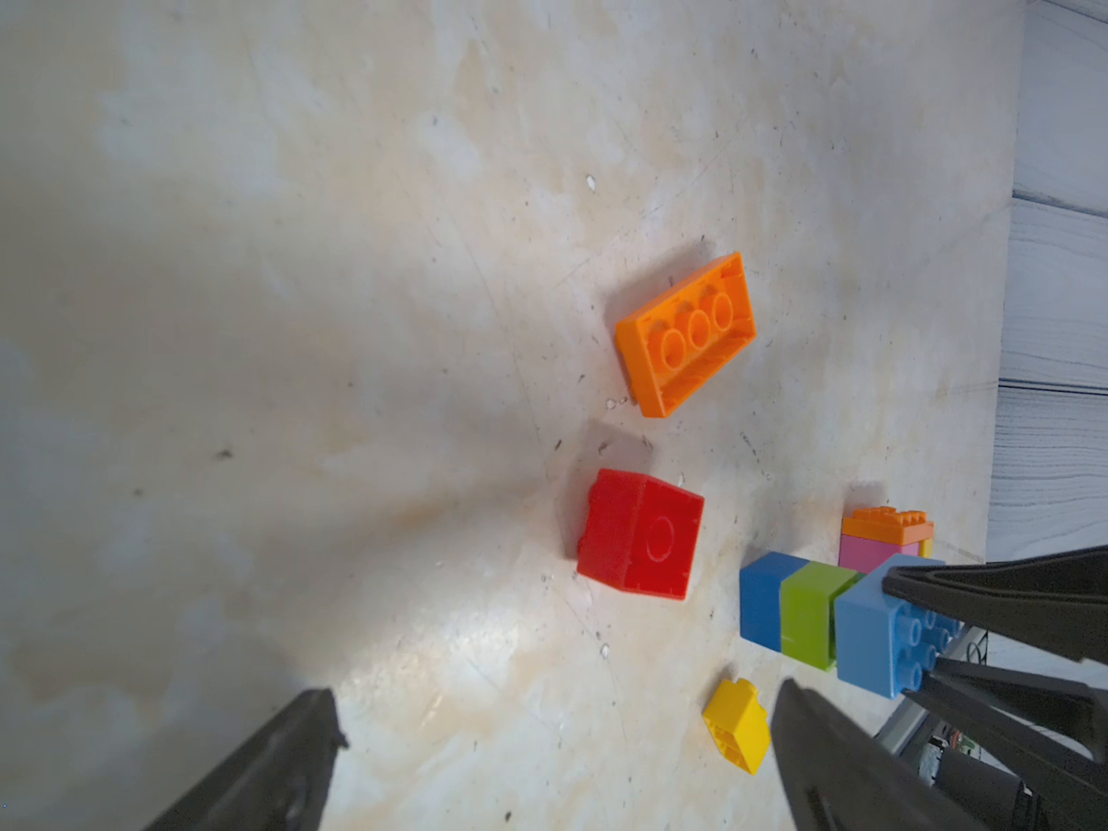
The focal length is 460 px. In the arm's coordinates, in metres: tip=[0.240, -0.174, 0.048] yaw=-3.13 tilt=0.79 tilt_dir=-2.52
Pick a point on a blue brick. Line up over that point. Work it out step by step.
Blue brick: at (775, 566)
Where the gripper would land: (457, 638)
Gap right in the image ≈ 0.151 m
Gap up in the image ≈ -0.008 m (measured parallel to the ground, though from here the point appears above the landing spot)
Image right, in the arm's axes = (cos(yaw), sin(yaw)) = (cos(-3.13), sin(-3.13)) = (-1.000, -0.012)
Image up, in the arm's axes = (-sin(yaw), cos(yaw)) = (0.012, -1.000)
Move = gap right × image right + gap up × image up = 0.151 × (-1.000, -0.012) + (-0.008) × (0.012, -1.000) = (-0.151, 0.006) m
Goal = tip + move = (0.240, -0.174) + (-0.151, 0.006) = (0.089, -0.168) m
Length of the move = √((-0.151)² + 0.006²) = 0.151 m
Lined up before moving (within 0.02 m)? 0.151 ≥ 0.02, so no
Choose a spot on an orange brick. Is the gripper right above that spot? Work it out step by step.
Orange brick: at (891, 526)
Where the gripper would land: (457, 638)
Gap right in the image ≈ 0.258 m
Gap up in the image ≈ -0.004 m
Image right, in the arm's axes = (cos(yaw), sin(yaw)) = (cos(-3.13), sin(-3.13)) = (-1.000, -0.012)
Image up, in the arm's axes = (-sin(yaw), cos(yaw)) = (0.012, -1.000)
Move = gap right × image right + gap up × image up = 0.258 × (-1.000, -0.012) + (-0.004) × (0.012, -1.000) = (-0.258, 0.001) m
Goal = tip + move = (0.240, -0.174) + (-0.258, 0.001) = (-0.018, -0.173) m
Length of the move = √((-0.258)² + 0.001²) = 0.258 m
Lined up (within 0.02 m)? 0.258 ≥ 0.02, so no
